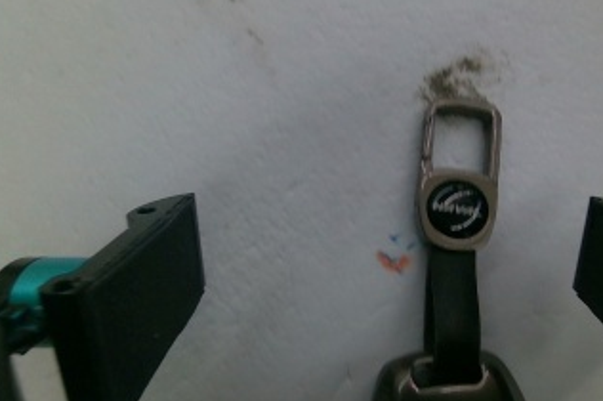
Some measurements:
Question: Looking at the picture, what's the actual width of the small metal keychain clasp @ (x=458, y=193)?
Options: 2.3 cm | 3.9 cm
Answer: 2.3 cm

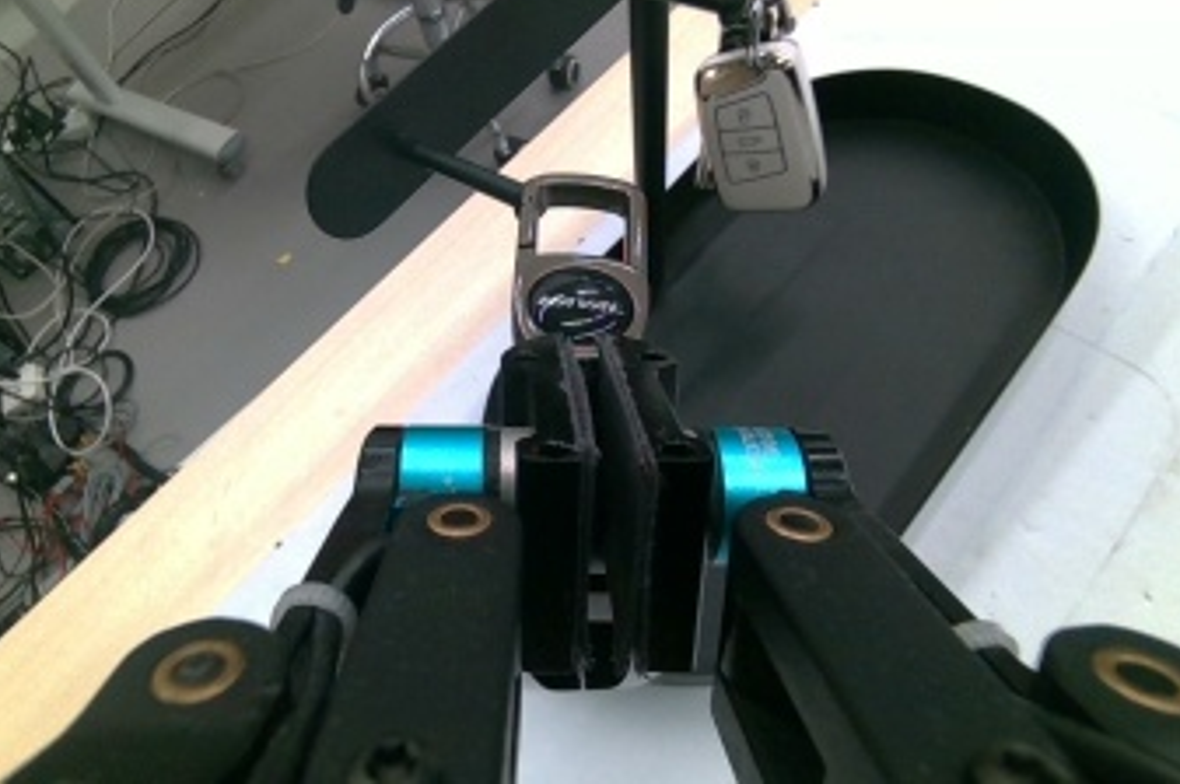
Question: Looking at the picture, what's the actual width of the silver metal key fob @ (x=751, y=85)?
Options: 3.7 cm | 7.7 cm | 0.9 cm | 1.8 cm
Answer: 3.7 cm

